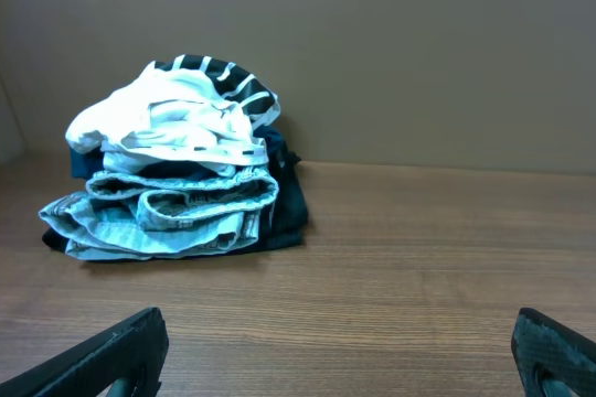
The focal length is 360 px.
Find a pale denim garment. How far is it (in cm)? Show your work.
Pixel: (141, 218)
Edges: (157, 179), (160, 258)
Size in pixels = sqrt((160 - 157)^2 + (258 - 179)^2) = 79 px
Actual size ≈ 7.9 cm
Distance = focal length * actual size / size in pixels = 360 * 7.9 / 79 = 36.0 cm
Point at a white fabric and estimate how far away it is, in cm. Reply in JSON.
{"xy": [163, 119], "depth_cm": 38.6}
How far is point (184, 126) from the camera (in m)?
0.393
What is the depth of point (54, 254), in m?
0.376
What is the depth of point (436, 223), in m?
0.473
